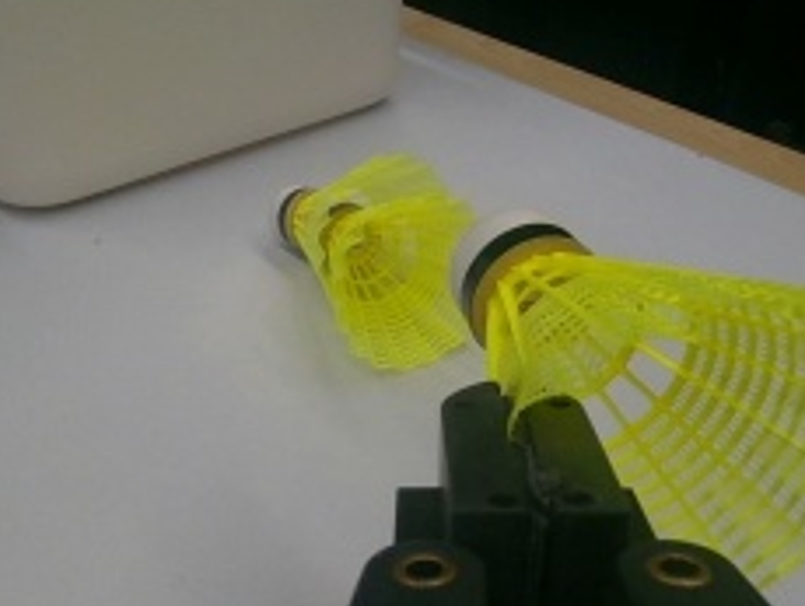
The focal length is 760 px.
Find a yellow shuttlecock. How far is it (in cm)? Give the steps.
Pixel: (376, 225)
Edge pixels: (345, 176), (454, 348)
Size in the image = √((454 - 345)² + (348 - 176)²) = 204 px
Real size ≈ 7.6 cm
Depth = focal length × real size / size in the image = 760 × 7.6 / 204 = 28.3 cm
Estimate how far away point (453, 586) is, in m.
0.07
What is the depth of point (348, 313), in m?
0.28
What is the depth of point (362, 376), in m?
0.28
